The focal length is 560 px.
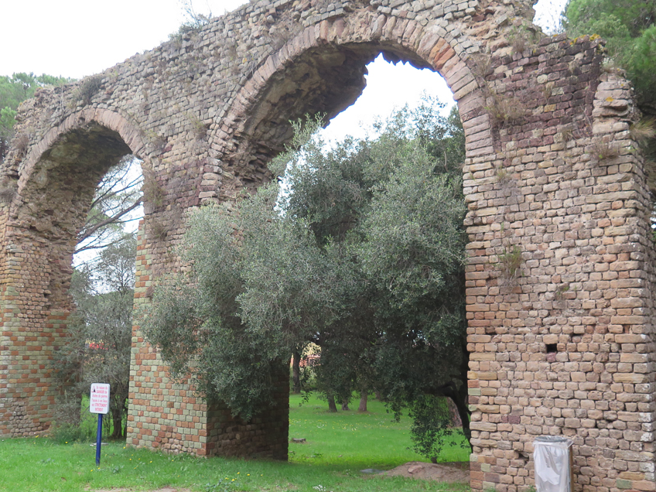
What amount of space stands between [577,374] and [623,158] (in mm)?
2317

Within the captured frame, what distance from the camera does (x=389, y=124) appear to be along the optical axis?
8.56 m

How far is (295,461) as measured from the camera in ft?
33.6

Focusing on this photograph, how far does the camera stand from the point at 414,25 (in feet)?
25.2

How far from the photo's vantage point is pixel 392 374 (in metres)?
7.22

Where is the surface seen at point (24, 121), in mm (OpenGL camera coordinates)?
(-7060, 2888, -13026)

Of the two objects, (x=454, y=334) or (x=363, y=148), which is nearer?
(x=454, y=334)

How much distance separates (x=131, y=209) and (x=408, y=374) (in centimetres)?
1240

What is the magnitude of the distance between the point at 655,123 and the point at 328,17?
16.7 ft

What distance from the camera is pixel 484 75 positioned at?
6.97 metres

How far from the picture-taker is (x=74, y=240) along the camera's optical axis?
45.3 ft

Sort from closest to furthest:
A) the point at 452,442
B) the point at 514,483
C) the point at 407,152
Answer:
the point at 514,483 → the point at 407,152 → the point at 452,442

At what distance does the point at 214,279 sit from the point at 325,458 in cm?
528

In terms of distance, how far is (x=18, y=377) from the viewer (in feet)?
39.9

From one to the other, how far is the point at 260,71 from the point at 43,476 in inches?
262

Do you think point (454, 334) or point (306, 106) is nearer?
point (454, 334)

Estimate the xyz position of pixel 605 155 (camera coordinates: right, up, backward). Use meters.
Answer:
(2.95, 0.96, -6.02)

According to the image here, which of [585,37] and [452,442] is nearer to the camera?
[585,37]

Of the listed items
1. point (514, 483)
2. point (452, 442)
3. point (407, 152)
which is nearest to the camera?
point (514, 483)

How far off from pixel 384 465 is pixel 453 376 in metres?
2.58

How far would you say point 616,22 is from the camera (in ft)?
26.3

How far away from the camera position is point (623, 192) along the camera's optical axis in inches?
233

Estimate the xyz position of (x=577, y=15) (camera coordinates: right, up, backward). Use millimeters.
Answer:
(3948, 3644, -8903)
